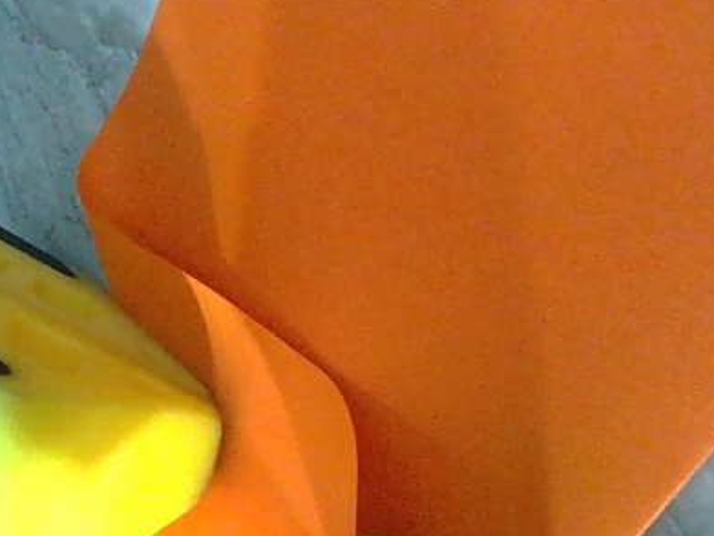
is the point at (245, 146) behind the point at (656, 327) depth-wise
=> yes
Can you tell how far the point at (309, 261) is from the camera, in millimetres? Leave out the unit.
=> 97
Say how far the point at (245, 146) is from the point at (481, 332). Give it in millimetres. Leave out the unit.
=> 44
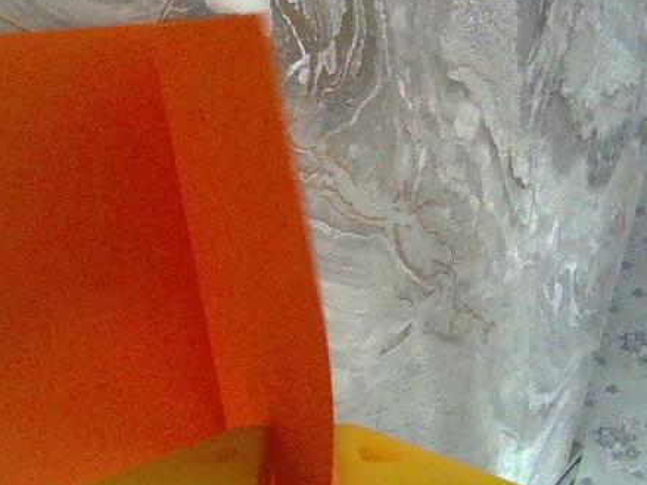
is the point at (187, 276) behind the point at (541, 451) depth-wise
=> no
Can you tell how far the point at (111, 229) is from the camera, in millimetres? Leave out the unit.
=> 110
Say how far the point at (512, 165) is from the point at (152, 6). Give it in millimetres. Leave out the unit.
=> 220
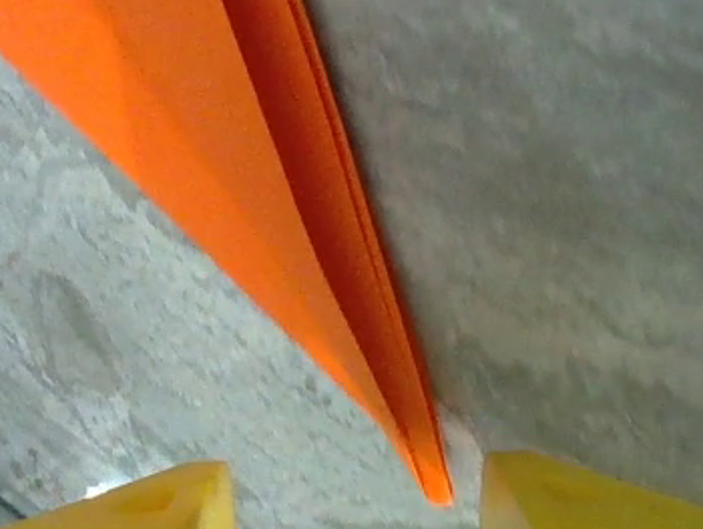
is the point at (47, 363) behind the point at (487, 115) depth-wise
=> yes
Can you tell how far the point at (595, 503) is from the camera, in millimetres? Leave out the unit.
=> 79
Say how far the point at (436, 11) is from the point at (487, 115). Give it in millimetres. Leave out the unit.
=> 11
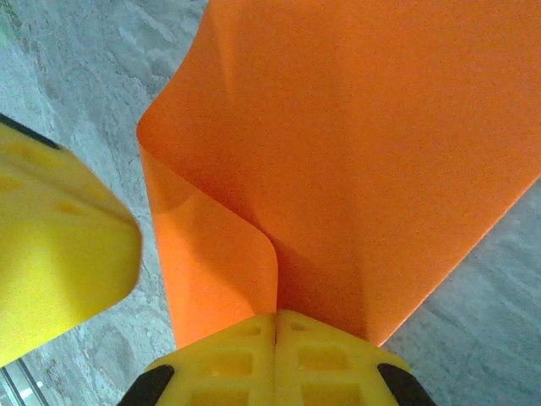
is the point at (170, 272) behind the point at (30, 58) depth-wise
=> no
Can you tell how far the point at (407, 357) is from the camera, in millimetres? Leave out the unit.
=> 77
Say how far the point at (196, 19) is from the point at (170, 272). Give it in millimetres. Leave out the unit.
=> 86
